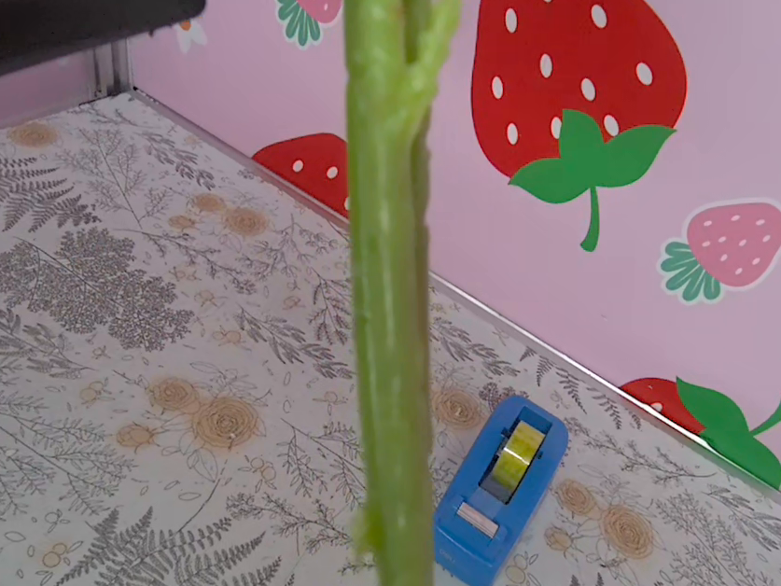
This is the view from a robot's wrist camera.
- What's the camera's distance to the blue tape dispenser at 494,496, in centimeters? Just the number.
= 39
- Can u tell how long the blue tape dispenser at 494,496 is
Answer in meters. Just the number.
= 0.12
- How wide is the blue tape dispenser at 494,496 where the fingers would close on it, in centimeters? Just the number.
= 5
